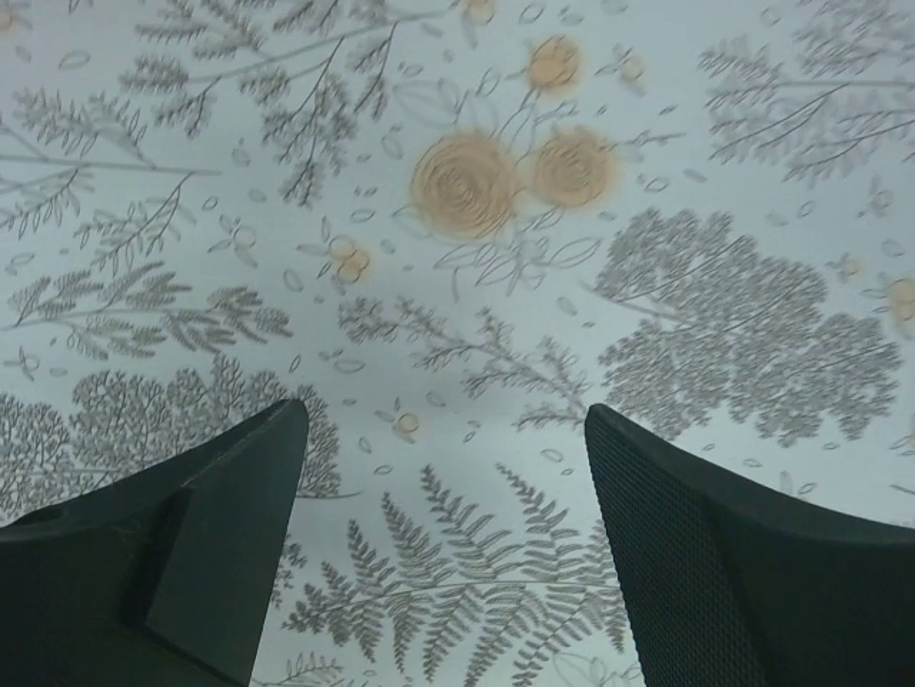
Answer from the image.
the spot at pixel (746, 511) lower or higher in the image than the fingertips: lower
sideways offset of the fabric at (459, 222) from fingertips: 0.6 cm right
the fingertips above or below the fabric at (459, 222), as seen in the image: below
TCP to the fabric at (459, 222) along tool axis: 9.1 cm
